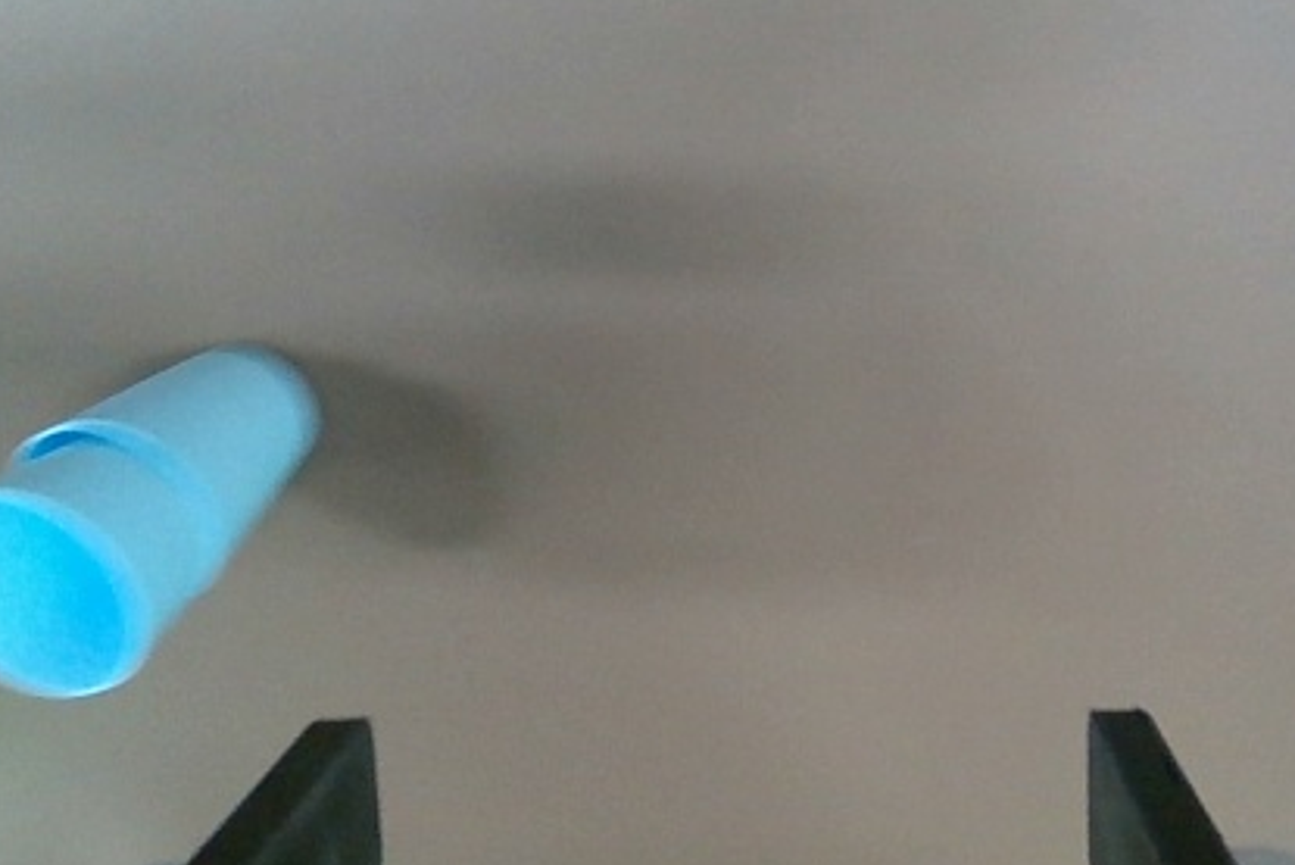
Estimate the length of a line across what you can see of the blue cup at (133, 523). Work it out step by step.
Physical size ≈ 7.5 cm
Endpoints: (61, 426), (191, 602)
Apparent size = √((191 - 61)² + (602 - 426)²) = 219 px
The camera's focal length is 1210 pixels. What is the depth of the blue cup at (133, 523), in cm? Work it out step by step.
Distance = focal length × physical size / apparent size = 1210 × 7.5 / 219 = 41.4 cm
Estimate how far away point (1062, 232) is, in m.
0.41
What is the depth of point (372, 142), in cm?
43.8
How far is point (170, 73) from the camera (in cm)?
44.1
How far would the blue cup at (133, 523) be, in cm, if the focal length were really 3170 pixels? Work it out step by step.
Distance = focal length × physical size / apparent size = 3170 × 7.5 / 219 = 108.6 cm
